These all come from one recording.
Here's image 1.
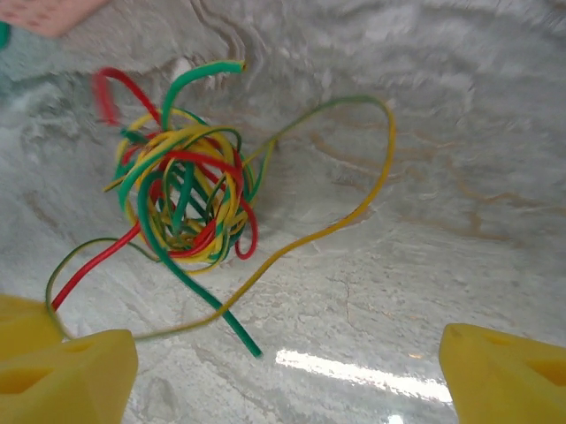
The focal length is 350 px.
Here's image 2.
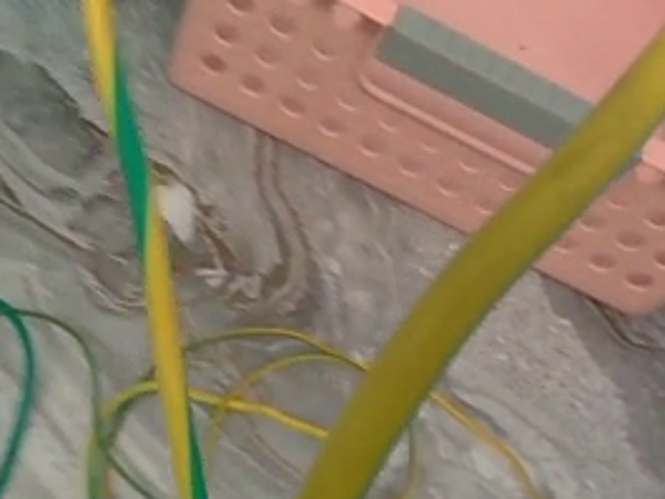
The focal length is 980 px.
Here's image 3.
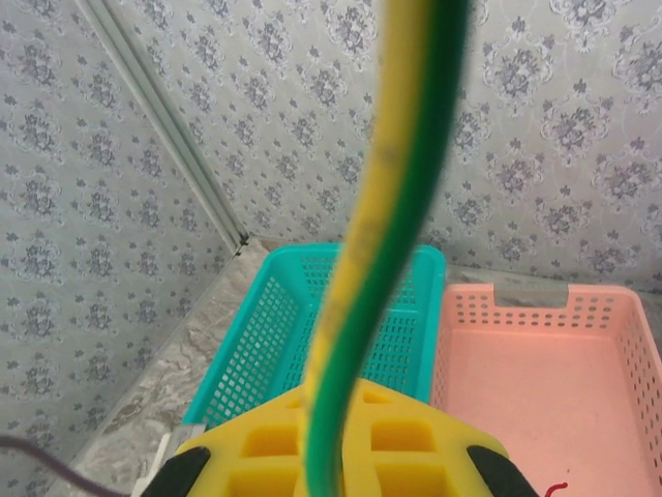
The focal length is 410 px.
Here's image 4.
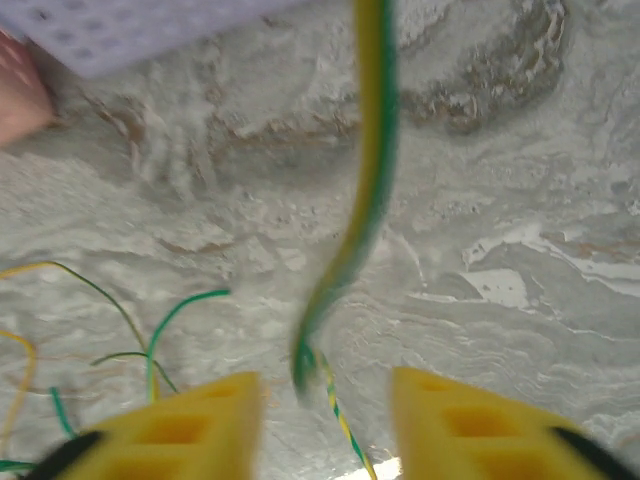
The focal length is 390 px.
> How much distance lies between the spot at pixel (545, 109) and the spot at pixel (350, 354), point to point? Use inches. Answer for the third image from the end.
The actual distance between the spot at pixel (545, 109) and the spot at pixel (350, 354) is close to 3.8 inches.
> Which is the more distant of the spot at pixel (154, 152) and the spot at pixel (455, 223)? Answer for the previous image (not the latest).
Comparing the spot at pixel (455, 223) and the spot at pixel (154, 152), the more distant object is the spot at pixel (154, 152).
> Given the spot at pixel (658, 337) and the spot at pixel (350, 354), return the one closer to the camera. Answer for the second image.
Comparing the spot at pixel (658, 337) and the spot at pixel (350, 354), the smaller distance from the camera belongs to the spot at pixel (350, 354).
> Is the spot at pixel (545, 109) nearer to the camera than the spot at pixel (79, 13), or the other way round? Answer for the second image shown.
Comparing the spot at pixel (79, 13) with the spot at pixel (545, 109), the nearer to the camera is the spot at pixel (545, 109).
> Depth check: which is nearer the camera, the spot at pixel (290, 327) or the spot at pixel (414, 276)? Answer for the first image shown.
For the spot at pixel (290, 327) versus the spot at pixel (414, 276), closer to the camera is the spot at pixel (414, 276).
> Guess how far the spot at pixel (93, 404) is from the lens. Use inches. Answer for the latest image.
The spot at pixel (93, 404) appears at a camera distance of 7.8 inches.
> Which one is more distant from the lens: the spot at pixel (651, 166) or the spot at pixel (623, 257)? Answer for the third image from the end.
For the spot at pixel (651, 166) versus the spot at pixel (623, 257), the deeper object is the spot at pixel (623, 257).
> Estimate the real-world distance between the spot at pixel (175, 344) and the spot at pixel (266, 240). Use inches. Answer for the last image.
As the crow flies, the spot at pixel (175, 344) to the spot at pixel (266, 240) is 2.8 inches.
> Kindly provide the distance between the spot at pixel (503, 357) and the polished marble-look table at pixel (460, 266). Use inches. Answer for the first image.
As the crow flies, the spot at pixel (503, 357) to the polished marble-look table at pixel (460, 266) is 3.0 inches.
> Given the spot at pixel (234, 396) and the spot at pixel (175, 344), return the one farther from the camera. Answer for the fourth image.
Of the spot at pixel (234, 396) and the spot at pixel (175, 344), the more distant from the viewpoint is the spot at pixel (175, 344).
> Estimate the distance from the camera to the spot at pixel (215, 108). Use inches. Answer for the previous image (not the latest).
The range from the camera to the spot at pixel (215, 108) is 25.2 inches.
